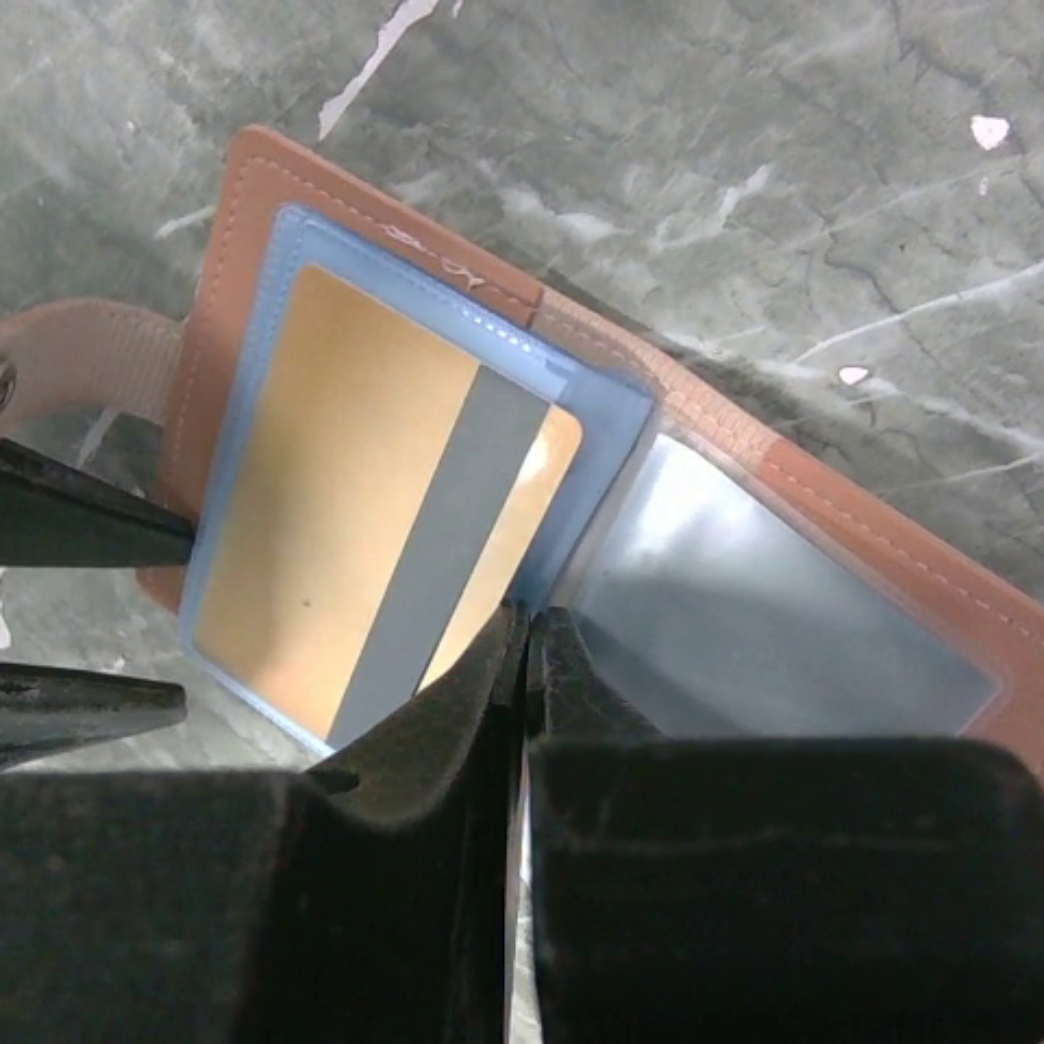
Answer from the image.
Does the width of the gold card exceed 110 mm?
no
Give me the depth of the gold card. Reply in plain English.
Estimated at 145 mm.
